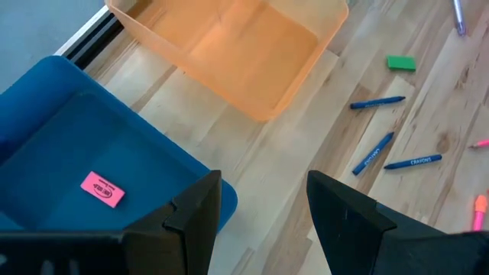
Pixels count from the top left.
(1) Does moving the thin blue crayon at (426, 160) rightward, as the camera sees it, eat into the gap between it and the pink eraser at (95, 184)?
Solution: no
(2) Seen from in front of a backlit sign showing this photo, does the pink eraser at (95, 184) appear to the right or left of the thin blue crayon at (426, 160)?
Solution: left
